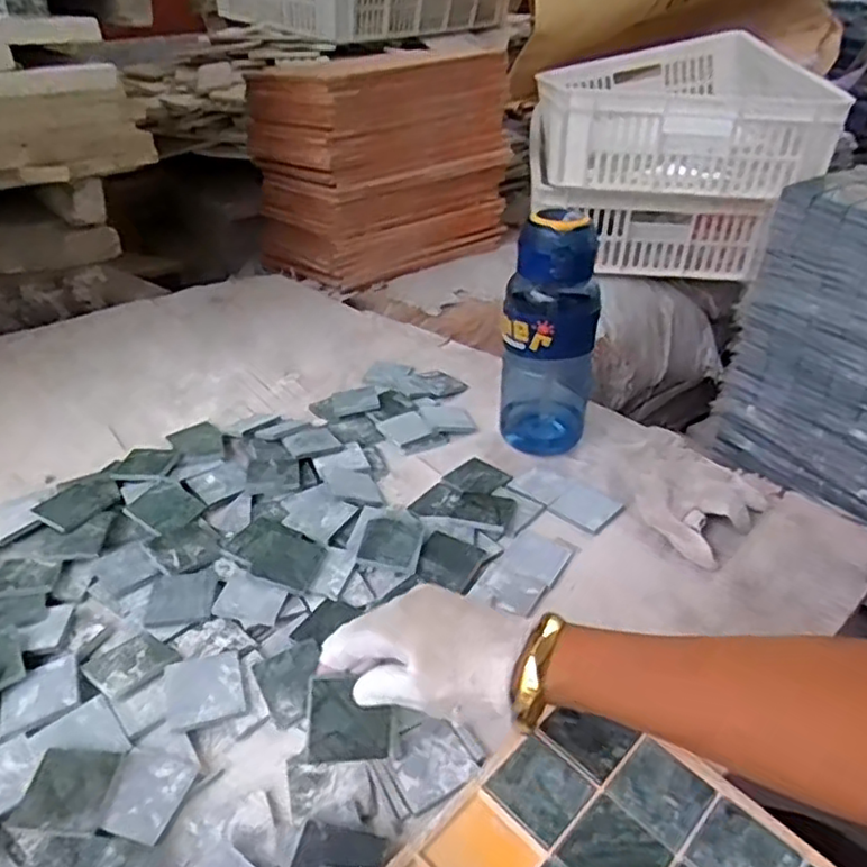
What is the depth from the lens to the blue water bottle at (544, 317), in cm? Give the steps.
Edge pixels: (555, 208), (547, 456)
Real size parallel to the image plane ~ 23.8 cm
Size in pixels = sqrt((555 - 547)**2 + (456 - 208)**2) = 248 px
Focal length ~ 740 px
Depth = focal length * real size / size in pixels = 740 * 23.8 / 248 = 71.0 cm
